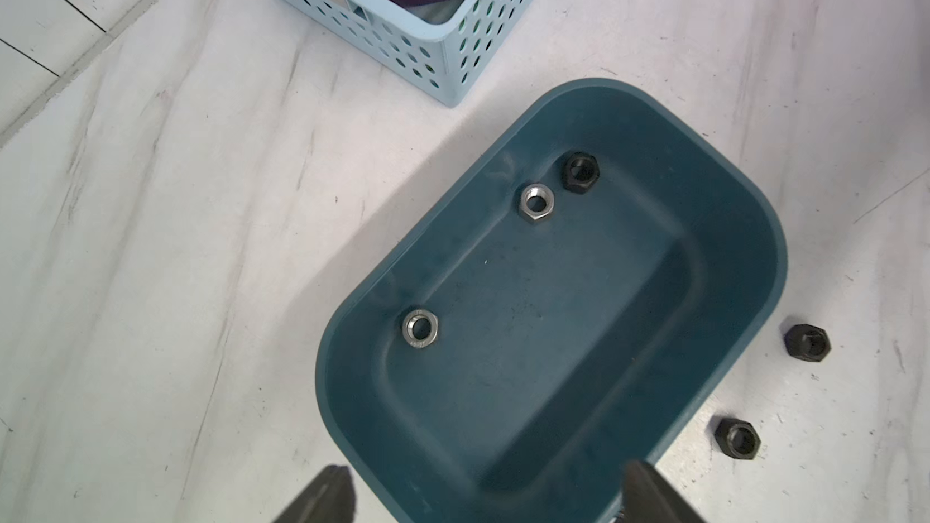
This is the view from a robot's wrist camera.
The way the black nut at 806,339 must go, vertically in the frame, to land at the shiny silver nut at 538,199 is up.
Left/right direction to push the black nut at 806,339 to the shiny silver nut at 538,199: left.
